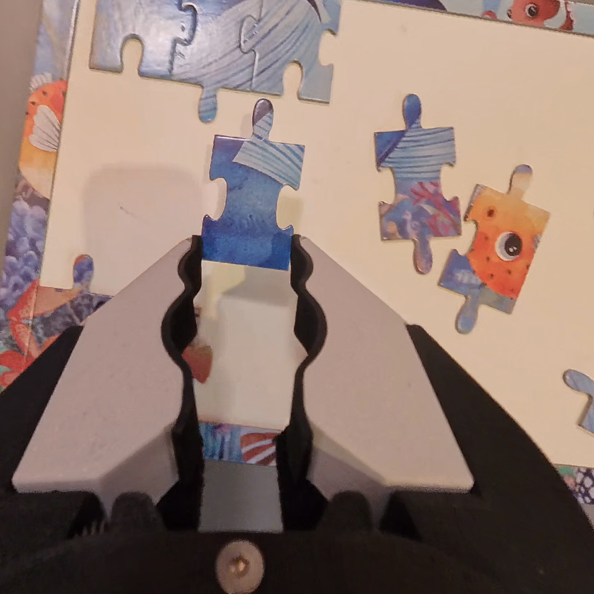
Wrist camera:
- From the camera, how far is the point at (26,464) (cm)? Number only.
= 6.0
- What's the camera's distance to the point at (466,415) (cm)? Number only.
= 7.9
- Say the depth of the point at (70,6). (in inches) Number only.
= 6.2
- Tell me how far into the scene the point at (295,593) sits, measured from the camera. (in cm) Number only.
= 4.9
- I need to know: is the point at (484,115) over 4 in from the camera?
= Yes.
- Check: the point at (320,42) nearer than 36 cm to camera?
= Yes.
